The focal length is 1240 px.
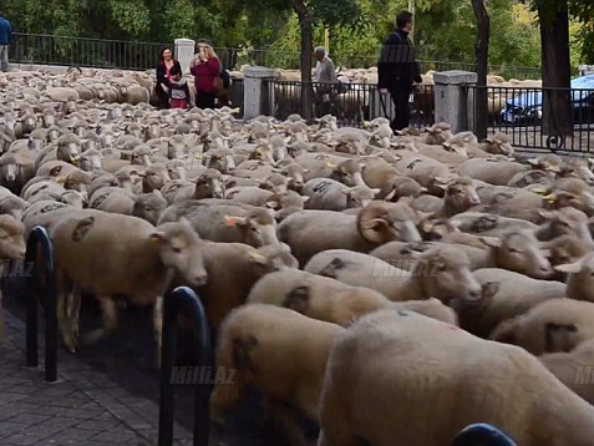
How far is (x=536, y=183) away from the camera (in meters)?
11.3

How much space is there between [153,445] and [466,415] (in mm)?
2634

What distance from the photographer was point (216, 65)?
24810mm

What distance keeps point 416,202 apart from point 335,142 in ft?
15.7

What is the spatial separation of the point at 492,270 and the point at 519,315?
84 cm

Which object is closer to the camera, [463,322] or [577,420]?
[577,420]

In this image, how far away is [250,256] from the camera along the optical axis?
26.8 ft

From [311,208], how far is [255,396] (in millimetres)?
3436

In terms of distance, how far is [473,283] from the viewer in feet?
23.8

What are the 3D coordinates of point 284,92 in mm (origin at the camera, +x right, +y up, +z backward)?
(-270, 2817, -26765)

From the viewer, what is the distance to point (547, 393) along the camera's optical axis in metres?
4.90

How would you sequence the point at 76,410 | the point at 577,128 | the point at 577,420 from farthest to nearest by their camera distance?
the point at 577,128 > the point at 76,410 > the point at 577,420

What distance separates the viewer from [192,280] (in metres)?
8.11

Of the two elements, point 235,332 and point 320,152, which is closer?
point 235,332

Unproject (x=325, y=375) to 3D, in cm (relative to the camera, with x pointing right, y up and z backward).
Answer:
(14, -72, -586)

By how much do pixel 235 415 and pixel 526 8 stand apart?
3993 centimetres

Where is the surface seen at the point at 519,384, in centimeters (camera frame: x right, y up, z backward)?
(89, -64, -493)

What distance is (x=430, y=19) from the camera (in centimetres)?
4804

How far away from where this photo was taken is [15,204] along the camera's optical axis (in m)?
10.7

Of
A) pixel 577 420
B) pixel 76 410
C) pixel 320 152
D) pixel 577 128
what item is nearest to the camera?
pixel 577 420

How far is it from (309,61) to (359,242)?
18.5 m

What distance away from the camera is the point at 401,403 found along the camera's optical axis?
5.29 m

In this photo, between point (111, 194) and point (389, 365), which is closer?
point (389, 365)
